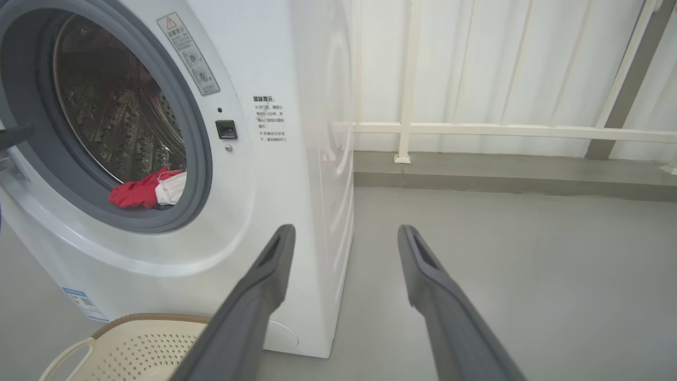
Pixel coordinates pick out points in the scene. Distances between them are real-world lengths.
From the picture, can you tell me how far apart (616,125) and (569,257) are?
0.719 m

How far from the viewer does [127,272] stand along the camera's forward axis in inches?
17.12

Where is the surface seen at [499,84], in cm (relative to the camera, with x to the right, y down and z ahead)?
(63.9, -40.2, 98.7)

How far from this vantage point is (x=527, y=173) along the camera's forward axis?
1.002 metres

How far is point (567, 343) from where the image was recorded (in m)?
0.484

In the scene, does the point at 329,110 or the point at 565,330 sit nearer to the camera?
the point at 329,110

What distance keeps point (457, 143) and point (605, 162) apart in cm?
61.8

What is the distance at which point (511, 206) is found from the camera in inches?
35.90

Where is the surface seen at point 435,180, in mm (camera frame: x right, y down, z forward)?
(407, -28, 1053)

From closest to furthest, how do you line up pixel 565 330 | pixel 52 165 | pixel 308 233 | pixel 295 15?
1. pixel 295 15
2. pixel 308 233
3. pixel 52 165
4. pixel 565 330

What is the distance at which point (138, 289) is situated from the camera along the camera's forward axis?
0.456 metres

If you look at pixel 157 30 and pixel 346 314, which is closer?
pixel 157 30

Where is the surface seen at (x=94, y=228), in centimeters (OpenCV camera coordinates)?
(-40.9, 7.0, 42.2)

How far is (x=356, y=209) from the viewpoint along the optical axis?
37.57 inches

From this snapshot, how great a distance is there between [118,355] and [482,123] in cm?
126.5

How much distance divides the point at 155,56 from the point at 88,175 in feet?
1.022

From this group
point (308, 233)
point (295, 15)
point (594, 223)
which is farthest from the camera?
point (594, 223)

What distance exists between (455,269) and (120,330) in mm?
742

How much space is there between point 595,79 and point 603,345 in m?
0.968

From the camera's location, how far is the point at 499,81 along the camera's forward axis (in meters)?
0.982

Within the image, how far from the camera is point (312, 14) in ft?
0.851

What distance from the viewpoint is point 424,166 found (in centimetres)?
109.8
